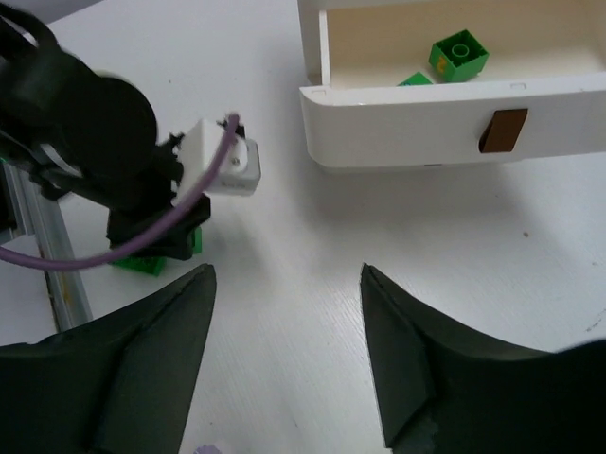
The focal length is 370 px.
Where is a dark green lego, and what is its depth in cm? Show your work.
Pixel: (457, 59)
Endpoints: (444, 40), (473, 75)
Span in the image = √((473 − 444)² + (75 − 40)²) = 45 px
Real span ≈ 3.8 cm
Depth = focal length × real span ÷ span in the image = 370 × 3.8 ÷ 45 = 31.2 cm
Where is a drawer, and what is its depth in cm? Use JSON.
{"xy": [413, 127], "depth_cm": 24.6}
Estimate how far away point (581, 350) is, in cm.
3.8
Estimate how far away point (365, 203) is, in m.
0.451
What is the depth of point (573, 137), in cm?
26.0
